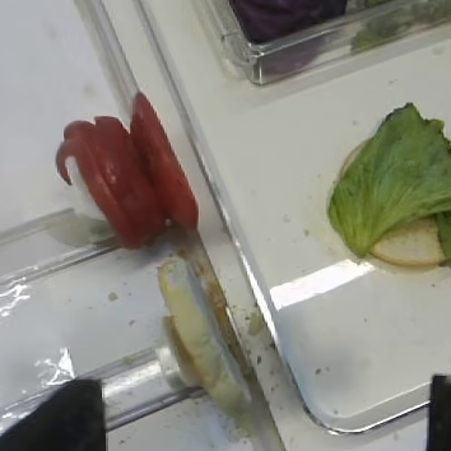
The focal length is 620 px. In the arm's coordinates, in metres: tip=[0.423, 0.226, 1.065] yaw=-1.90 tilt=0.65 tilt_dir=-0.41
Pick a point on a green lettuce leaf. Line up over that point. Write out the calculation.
Green lettuce leaf: pixel (407, 177)
Spot straight below the gripper: (237, 441)
Error right in the picture ≈ 0.101 m
Error up in the picture ≈ 0.152 m
Picture right, in the arm's axes = (cos(yaw), sin(yaw)) = (cos(-1.90), sin(-1.90)) = (-0.323, -0.946)
Picture up, in the arm's axes = (-sin(yaw), cos(yaw)) = (0.946, -0.323)
Move = error right * picture right + error up * picture up = 0.101 * (-0.323, -0.946) + 0.152 * (0.946, -0.323) = (0.111, -0.145) m
Goal = tip + move = (0.423, 0.226) + (0.111, -0.145) = (0.534, 0.081) m
Length of the move = sqrt(0.111^2 + (-0.145)^2) = 0.183 m
Lined up before the move (within 0.02 m)? 0.183 >= 0.02, so no
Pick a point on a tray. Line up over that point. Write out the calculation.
Tray: pixel (365, 331)
Spot straight below the gripper: (237, 441)
Error right in the picture ≈ 0.078 m
Error up in the picture ≈ 0.064 m
Picture right, in the arm's axes = (cos(yaw), sin(yaw)) = (cos(-1.90), sin(-1.90)) = (-0.323, -0.946)
Picture up, in the arm's axes = (-sin(yaw), cos(yaw)) = (0.946, -0.323)
Move = error right * picture right + error up * picture up = 0.078 * (-0.323, -0.946) + 0.064 * (0.946, -0.323) = (0.035, -0.094) m
Goal = tip + move = (0.423, 0.226) + (0.035, -0.094) = (0.458, 0.132) m
Length of the move = sqrt(0.035^2 + (-0.094)^2) = 0.100 m
Lined up before the move (within 0.02 m)? 0.100 >= 0.02, so no
